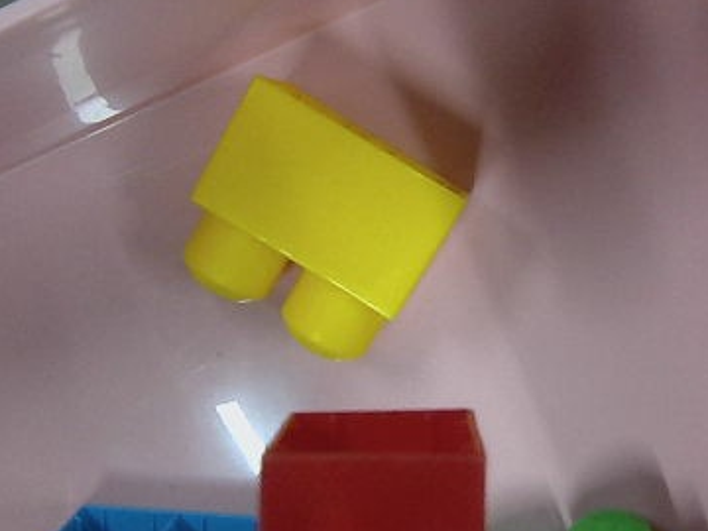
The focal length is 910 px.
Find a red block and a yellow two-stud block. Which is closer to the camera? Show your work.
Red block: pixel (372, 494), depth ~ 14.1 cm
Yellow two-stud block: pixel (297, 187), depth ~ 23.7 cm
Depths: 14.1 < 23.7
Closer to the camera: red block
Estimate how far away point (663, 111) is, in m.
0.254
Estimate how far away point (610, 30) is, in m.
0.251
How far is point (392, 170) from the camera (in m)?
0.234
